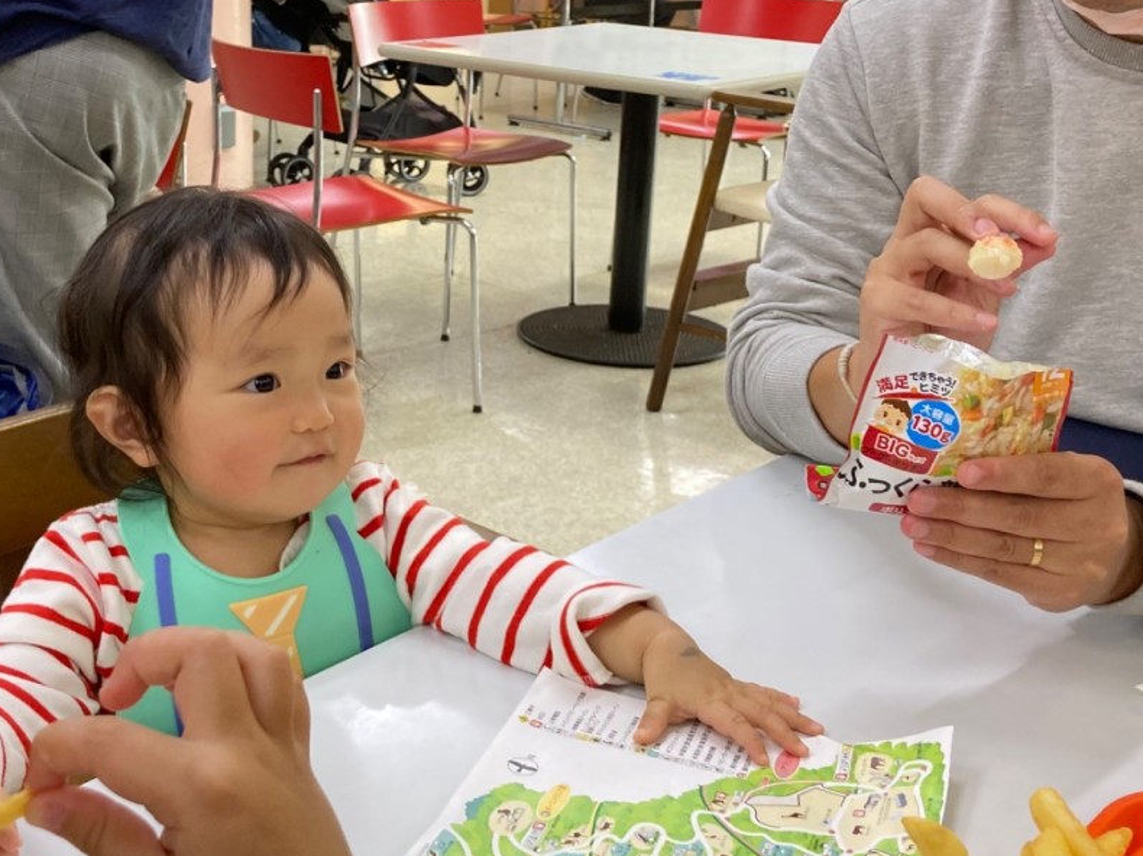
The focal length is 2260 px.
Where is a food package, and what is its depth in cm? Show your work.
Position in the image: (939, 420)
Opposite edges: (809, 476), (1067, 369)
Size in pixels = sqrt((1067 - 809)^2 + (476 - 369)^2) = 279 px
Real size ≈ 17.1 cm
Distance = focal length * real size / size in pixels = 2260 * 17.1 / 279 = 138.5 cm
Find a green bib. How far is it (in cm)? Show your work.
Position in the image: (272, 603)
Opposite edges: (139, 600), (397, 590)
Size in pixels = sqrt((397 - 139)^2 + (600 - 590)^2) = 258 px
Real size ≈ 18.5 cm
Distance = focal length * real size / size in pixels = 2260 * 18.5 / 258 = 162.1 cm
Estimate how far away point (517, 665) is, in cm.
149.2
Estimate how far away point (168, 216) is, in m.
1.681
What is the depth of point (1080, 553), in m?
1.458
